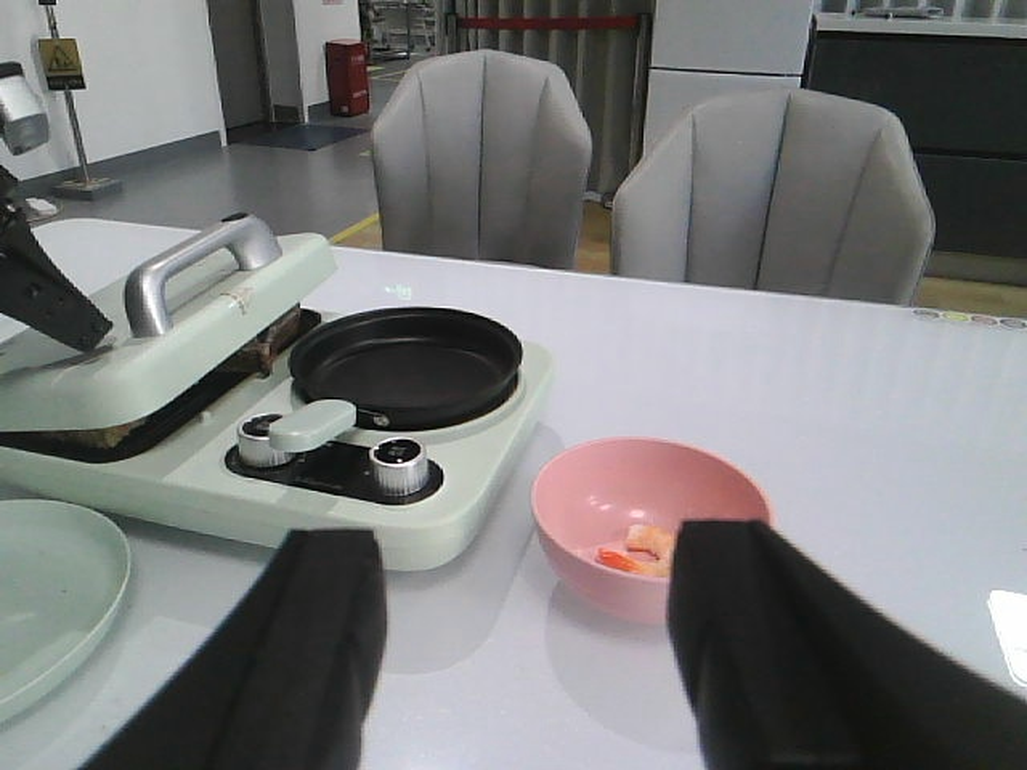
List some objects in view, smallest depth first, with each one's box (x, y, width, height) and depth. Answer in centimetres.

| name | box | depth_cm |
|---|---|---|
| light green plate | [0, 499, 130, 223] | 46.0 |
| pink bowl | [533, 438, 239, 186] | 48.3 |
| white electric cooking appliance | [0, 215, 552, 354] | 50.3 |
| black frying pan | [289, 308, 233, 122] | 59.1 |
| gray chair | [611, 88, 323, 215] | 128.1 |
| gray chair | [372, 50, 219, 218] | 182.2 |

